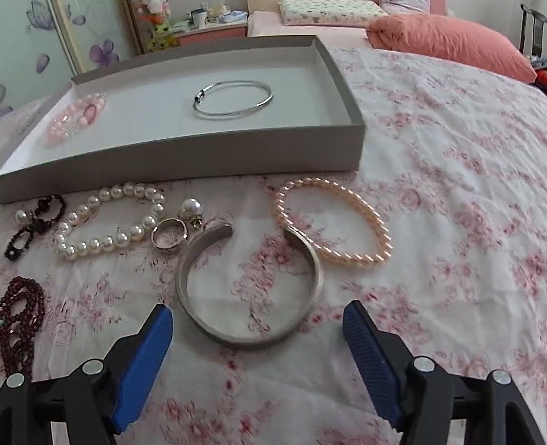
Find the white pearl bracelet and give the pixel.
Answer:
(106, 222)

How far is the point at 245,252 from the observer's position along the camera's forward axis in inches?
5.76

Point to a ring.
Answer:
[169, 234]

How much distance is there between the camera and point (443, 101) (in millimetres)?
246

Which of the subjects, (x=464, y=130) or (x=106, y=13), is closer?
(x=464, y=130)

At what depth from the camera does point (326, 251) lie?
0.461 feet

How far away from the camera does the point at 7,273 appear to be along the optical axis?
0.467 ft

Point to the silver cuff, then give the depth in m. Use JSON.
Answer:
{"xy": [248, 289], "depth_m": 0.134}

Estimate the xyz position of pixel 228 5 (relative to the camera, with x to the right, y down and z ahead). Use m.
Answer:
(-0.292, -1.557, 1.654)

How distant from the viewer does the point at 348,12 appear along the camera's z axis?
1350 millimetres

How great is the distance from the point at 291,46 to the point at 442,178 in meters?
0.23

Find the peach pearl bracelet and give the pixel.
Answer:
[329, 227]

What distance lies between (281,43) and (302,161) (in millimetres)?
205

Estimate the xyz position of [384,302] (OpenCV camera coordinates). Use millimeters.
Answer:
(52, 36, 125)

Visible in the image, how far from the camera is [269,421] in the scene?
0.10 m

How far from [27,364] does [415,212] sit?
23.9 cm

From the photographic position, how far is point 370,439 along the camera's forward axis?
0.09 metres

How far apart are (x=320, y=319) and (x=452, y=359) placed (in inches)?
2.63

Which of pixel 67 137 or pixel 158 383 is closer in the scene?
pixel 158 383

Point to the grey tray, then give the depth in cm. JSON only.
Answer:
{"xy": [174, 162], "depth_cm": 16.8}

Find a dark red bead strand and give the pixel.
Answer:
(20, 327)

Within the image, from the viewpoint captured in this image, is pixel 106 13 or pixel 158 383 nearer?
pixel 158 383

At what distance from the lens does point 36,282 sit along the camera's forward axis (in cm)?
13.6
